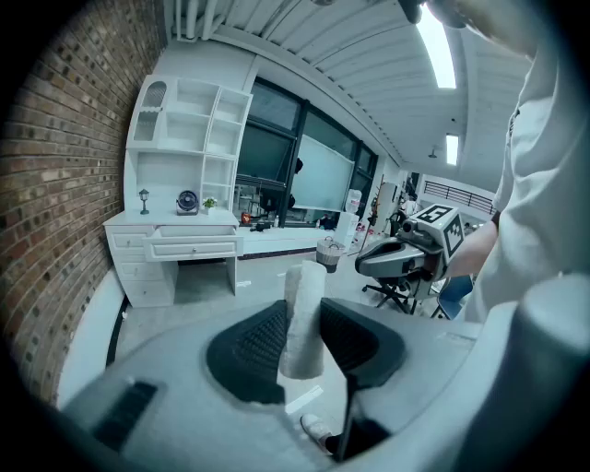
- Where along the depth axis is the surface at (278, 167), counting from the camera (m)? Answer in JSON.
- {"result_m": 2.03}
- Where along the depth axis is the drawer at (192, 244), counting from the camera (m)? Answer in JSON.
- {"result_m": 0.67}
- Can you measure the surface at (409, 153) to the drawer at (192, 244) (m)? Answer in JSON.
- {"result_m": 4.65}
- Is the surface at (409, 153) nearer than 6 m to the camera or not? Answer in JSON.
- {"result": true}
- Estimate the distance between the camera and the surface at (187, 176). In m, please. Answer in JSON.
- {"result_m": 1.11}
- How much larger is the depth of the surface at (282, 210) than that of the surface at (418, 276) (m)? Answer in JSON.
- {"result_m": 2.04}
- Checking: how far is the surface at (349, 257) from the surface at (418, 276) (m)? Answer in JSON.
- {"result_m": 2.61}
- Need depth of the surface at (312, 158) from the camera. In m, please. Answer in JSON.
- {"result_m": 2.25}
